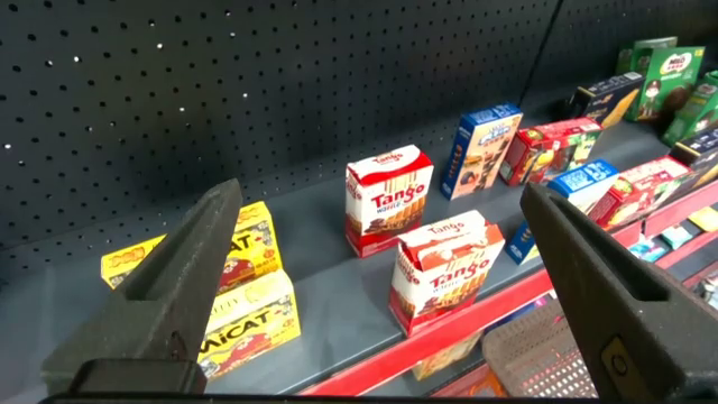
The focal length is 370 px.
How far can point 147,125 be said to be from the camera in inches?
16.38

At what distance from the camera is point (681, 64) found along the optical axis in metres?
0.694

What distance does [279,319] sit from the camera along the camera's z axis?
0.373 metres

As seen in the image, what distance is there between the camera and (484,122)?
47.6 cm

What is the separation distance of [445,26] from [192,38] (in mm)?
331

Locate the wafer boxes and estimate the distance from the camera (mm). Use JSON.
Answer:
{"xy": [445, 269], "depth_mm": 346}

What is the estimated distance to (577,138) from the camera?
22.17 inches

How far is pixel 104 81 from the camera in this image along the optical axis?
369 mm

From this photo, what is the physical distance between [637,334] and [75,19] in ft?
1.460

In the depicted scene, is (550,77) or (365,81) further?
(550,77)

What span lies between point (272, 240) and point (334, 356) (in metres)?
0.151

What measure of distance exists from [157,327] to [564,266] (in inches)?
3.98

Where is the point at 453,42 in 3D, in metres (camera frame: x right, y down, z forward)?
(0.144, -0.231, 0.529)

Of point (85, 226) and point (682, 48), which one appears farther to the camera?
point (682, 48)

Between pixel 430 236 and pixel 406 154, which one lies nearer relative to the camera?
pixel 430 236

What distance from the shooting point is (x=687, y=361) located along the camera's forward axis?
0.063 metres

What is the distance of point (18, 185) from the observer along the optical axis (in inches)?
15.60

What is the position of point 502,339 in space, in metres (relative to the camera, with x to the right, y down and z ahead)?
(0.202, 0.192, 0.497)
